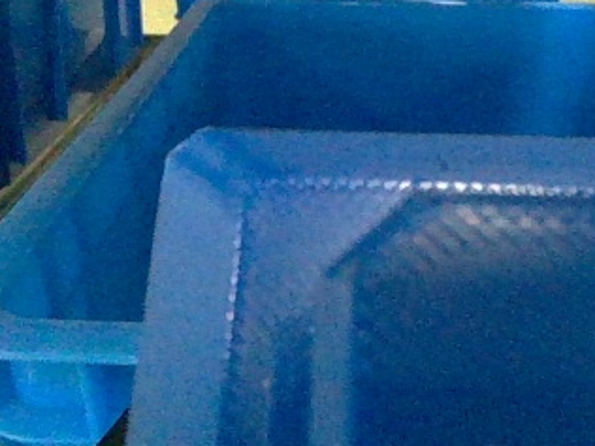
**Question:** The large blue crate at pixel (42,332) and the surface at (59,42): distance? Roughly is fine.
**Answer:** 59cm

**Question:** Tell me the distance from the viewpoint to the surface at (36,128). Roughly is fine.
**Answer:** 71cm

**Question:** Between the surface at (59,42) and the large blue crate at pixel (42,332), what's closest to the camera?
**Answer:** The large blue crate at pixel (42,332)

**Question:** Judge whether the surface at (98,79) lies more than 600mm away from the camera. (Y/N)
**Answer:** Y

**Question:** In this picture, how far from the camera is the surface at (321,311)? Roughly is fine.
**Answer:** 8cm

